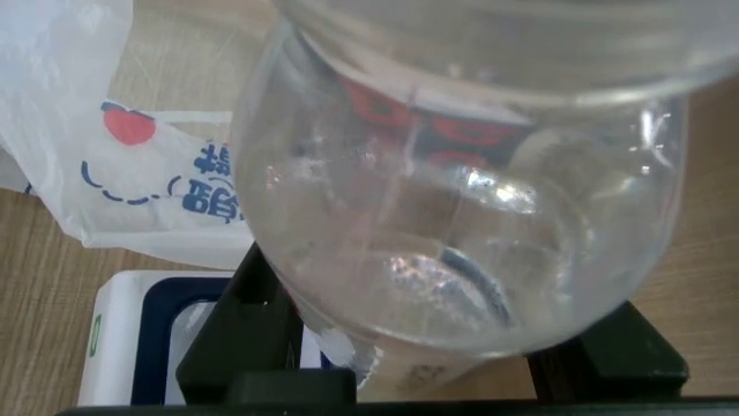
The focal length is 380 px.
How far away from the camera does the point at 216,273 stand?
17.5cm

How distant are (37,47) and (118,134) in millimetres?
84

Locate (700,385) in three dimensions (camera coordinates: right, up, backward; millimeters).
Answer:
(238, -130, -270)

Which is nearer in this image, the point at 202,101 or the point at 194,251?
the point at 194,251

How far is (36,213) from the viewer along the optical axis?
0.194 m

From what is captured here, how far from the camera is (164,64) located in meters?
0.259

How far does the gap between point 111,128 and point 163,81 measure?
5.5 cm

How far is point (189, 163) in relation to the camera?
0.791 ft

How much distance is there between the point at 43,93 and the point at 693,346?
1.358ft

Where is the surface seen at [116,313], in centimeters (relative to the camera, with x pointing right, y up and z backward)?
(-10.4, -4.4, -15.2)

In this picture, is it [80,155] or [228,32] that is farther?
[228,32]

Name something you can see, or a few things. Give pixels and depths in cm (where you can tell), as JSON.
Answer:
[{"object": "rounded bottle", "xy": [463, 208]}, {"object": "printed bag", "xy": [69, 138], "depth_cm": 13.8}]

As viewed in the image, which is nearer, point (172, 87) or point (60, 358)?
point (60, 358)

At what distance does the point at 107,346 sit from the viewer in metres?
0.148

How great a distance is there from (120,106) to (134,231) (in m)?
0.127

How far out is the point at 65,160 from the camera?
0.442 feet

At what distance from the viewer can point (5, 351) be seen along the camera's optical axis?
169 mm

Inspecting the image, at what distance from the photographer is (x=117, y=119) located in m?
0.222
